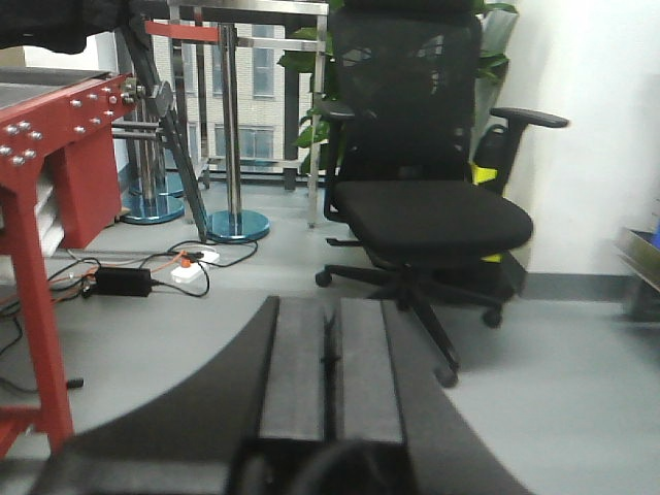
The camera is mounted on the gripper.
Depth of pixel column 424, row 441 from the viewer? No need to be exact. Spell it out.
seven centimetres
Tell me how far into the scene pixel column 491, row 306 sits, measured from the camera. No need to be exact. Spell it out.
one hundred sixty-four centimetres
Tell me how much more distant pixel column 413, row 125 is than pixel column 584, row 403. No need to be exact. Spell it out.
twenty-four centimetres
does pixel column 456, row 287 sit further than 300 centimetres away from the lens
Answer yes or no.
no
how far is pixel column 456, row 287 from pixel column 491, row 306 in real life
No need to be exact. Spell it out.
thirteen centimetres
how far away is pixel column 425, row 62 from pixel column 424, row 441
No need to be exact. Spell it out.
one hundred fifty-eight centimetres
